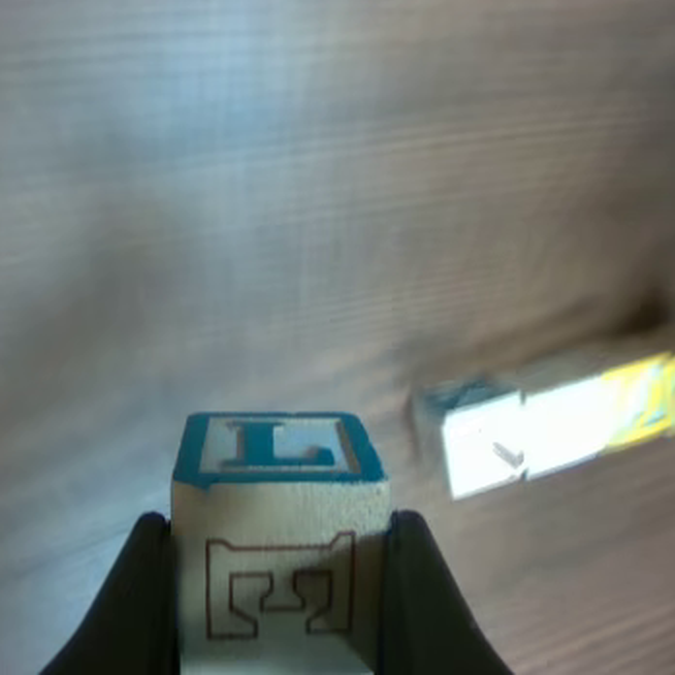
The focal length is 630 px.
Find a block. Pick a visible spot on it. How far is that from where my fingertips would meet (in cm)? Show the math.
Where the fingertips would meet: pixel (263, 550), depth ≈ 9.5 cm
Block: pixel (282, 509), depth ≈ 8.3 cm
Forward = object depth - fingertip depth = 8.3 - 9.5 = -1.2 cm
Right of the fingertips ≈ 0.3 cm
Down from the fingertips ≈ -1.0 cm
Straight-line distance = sqrt(forward^2 + right^2 + down^2) = sqrt((-1.2)^2 + 0.3^2 + (-1.0)^2) = 1.6 cm
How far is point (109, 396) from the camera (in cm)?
21.8
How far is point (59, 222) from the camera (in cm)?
20.4
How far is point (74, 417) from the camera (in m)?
0.217
